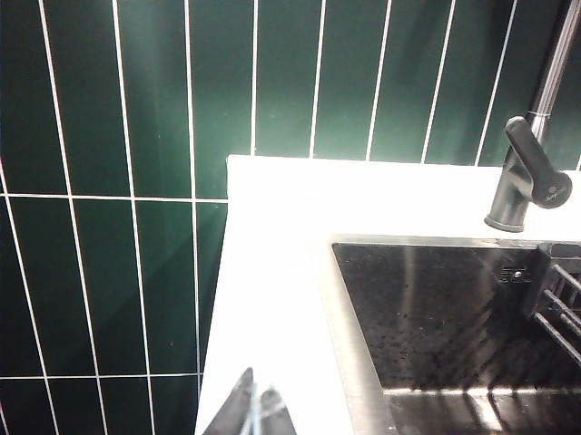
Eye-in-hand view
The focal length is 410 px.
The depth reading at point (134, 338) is 25.0 inches.
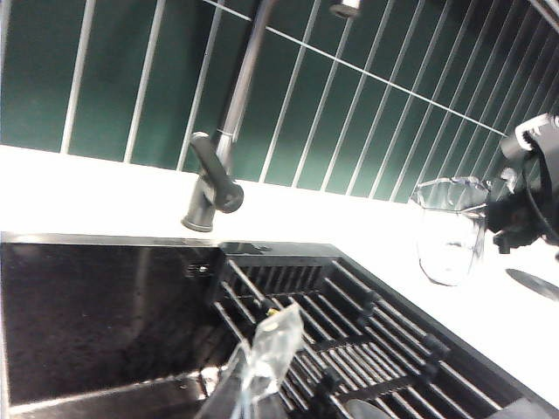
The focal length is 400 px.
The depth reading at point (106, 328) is 18.5 inches.
